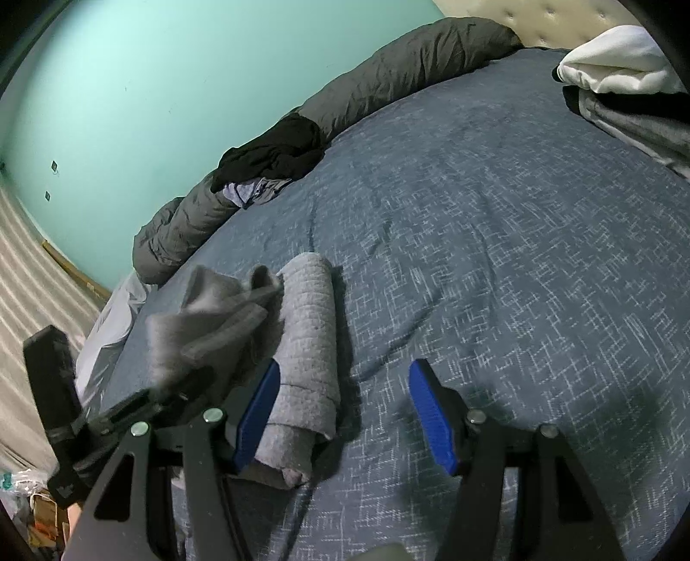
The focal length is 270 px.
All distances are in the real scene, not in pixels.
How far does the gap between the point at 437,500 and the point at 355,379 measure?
0.379 feet

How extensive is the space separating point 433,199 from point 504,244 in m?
0.12

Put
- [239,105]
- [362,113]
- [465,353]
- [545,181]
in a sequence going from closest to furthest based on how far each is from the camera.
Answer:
[465,353], [545,181], [362,113], [239,105]

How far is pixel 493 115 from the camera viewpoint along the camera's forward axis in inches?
12.64

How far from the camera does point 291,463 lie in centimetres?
15.4

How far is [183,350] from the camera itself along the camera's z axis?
0.584ft

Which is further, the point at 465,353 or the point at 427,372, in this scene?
the point at 465,353

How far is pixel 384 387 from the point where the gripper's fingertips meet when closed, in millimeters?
72

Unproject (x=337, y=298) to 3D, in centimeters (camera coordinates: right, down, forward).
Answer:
(-0.6, 0.6, 27.1)

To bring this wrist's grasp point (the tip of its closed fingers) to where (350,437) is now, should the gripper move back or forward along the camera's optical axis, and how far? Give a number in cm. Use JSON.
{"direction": "forward", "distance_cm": 4.5}

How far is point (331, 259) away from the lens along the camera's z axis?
0.32 meters

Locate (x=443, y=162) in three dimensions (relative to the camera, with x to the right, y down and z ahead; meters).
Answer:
(0.138, -0.178, 0.313)

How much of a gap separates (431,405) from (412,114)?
65.4cm

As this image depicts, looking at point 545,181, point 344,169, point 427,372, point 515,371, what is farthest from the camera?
point 344,169

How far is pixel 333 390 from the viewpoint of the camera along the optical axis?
187 millimetres

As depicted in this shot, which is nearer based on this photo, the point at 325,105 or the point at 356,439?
the point at 356,439

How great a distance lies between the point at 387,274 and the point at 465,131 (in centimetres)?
30.3

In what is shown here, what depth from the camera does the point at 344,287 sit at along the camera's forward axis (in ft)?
0.91

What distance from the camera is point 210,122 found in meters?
0.89

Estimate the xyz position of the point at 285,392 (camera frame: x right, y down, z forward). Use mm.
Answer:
(-41, 71, 176)

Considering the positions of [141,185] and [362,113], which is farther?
[141,185]

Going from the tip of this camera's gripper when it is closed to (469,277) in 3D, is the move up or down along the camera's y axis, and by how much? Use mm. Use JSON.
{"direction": "up", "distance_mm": 48}

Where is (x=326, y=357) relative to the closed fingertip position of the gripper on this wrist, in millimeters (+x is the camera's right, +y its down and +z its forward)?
(-15, 14, 72)

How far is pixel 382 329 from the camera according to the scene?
21.6 cm

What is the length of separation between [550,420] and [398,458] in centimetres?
9.7

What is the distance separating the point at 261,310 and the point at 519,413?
0.739 feet

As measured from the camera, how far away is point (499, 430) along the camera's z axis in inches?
2.52
